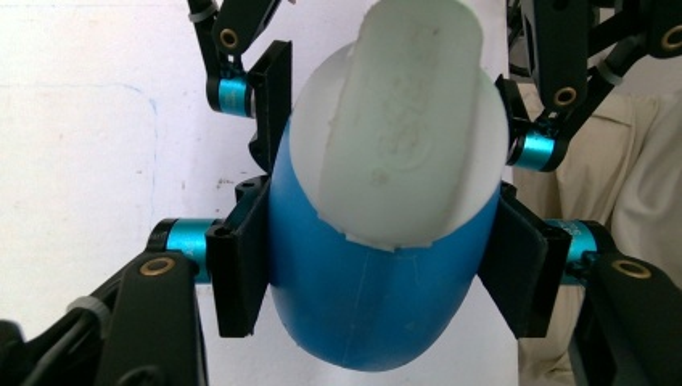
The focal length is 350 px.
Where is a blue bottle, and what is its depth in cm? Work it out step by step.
Location: (362, 306)
Endpoints: (278, 152), (494, 209)
Apparent size = sqrt((494 - 278)^2 + (209 - 152)^2) = 223 px
Actual size: about 5.3 cm
Distance from the camera = focal length * actual size / apparent size = 350 * 5.3 / 223 = 8.3 cm
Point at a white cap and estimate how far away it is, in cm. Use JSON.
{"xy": [402, 127], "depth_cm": 6.5}
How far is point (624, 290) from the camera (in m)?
0.062
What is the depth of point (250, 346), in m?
0.277
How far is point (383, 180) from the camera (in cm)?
6.7
